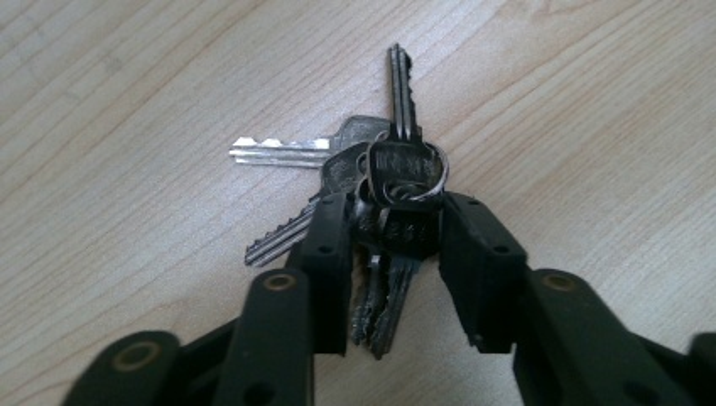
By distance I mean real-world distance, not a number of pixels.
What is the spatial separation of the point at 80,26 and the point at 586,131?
15.6cm

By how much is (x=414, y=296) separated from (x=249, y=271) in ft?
0.164

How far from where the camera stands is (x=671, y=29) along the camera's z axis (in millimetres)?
111

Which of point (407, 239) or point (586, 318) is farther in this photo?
point (407, 239)

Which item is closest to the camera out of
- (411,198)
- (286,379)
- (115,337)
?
(286,379)

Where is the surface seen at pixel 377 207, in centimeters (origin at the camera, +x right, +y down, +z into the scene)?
(0.5, 0.1, 8.8)

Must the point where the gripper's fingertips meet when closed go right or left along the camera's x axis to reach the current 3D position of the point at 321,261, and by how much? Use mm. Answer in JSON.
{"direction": "left", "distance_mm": 17}

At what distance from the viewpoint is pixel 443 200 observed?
89 mm

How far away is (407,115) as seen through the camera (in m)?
0.092

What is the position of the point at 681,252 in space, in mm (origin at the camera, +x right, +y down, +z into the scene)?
(99, 15, 111)

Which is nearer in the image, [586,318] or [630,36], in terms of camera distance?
[586,318]

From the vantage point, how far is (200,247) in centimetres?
10.9

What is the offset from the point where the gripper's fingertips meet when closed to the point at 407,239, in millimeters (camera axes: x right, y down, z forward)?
(2, 2, -23)

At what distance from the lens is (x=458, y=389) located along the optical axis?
0.359ft

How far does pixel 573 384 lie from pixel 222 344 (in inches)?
2.23

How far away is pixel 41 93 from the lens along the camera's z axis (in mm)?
108

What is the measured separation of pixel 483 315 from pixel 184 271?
84mm

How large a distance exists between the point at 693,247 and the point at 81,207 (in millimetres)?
185

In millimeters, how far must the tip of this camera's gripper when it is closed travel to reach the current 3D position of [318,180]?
26

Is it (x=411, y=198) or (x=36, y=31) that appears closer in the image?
(x=411, y=198)

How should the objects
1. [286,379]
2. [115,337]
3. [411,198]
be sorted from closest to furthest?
[286,379], [411,198], [115,337]

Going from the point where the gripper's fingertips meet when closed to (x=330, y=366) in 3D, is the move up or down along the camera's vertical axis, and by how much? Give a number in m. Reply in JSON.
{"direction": "down", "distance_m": 0.042}

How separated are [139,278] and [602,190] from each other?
0.465 feet

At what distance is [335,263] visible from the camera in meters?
0.070

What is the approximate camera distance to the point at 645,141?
0.364ft

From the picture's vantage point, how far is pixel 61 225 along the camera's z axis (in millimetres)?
108

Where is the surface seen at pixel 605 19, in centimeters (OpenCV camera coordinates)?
(7.6, -5.6, 11.1)
